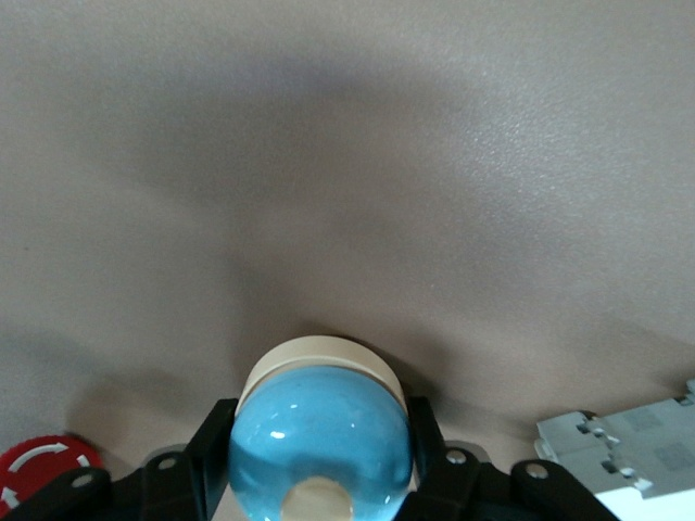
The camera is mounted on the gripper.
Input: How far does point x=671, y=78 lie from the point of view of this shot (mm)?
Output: 112mm
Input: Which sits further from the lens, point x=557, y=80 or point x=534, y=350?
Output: Point x=534, y=350
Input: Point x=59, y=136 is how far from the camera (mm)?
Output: 130mm
